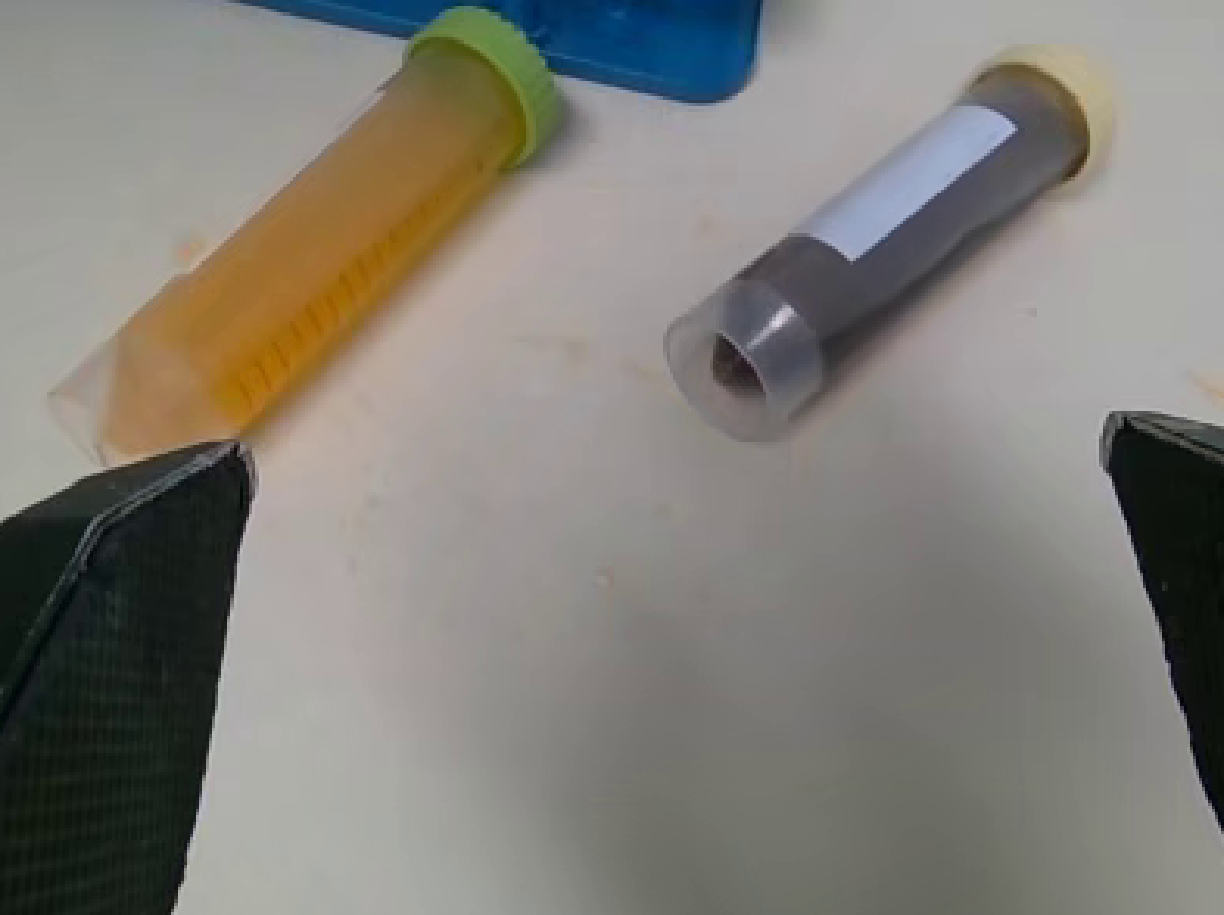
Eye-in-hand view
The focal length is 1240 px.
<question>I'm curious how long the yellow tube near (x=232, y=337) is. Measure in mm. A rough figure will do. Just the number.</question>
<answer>118</answer>
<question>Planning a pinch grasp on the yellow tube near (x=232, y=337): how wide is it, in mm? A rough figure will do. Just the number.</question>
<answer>28</answer>
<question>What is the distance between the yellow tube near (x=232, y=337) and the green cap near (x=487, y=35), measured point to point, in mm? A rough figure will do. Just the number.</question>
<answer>84</answer>
